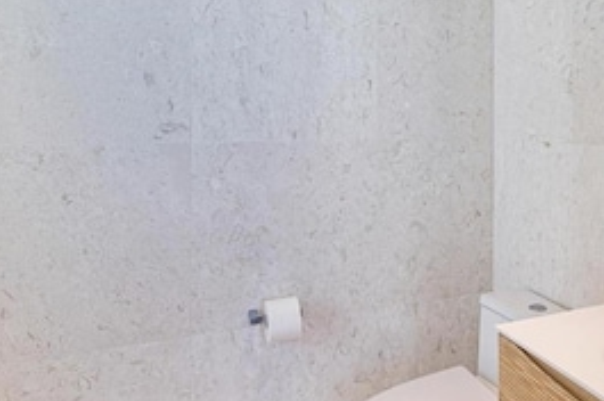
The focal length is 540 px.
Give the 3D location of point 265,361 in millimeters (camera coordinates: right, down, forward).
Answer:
(-82, 513, 1958)

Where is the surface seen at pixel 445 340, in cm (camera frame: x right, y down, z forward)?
(57, 52, 207)

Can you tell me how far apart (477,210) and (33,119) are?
4.86 feet

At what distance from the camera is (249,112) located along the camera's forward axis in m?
1.83

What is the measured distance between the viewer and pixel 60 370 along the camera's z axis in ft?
6.08

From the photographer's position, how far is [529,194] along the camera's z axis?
1.79 meters

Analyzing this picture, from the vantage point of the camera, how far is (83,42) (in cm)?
172

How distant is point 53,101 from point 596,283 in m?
1.67

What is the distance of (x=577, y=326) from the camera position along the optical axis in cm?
109

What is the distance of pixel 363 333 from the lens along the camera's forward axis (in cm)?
201

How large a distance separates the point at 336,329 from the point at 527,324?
0.94m

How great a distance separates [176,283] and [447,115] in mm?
1081

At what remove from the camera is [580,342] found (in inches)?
40.0

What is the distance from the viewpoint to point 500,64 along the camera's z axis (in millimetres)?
1906

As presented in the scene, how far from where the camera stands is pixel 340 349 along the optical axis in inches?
78.9

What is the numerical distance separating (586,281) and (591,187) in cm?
28

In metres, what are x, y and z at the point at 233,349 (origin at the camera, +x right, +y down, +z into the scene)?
(-0.18, 0.46, 1.93)

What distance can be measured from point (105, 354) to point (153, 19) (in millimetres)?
1015
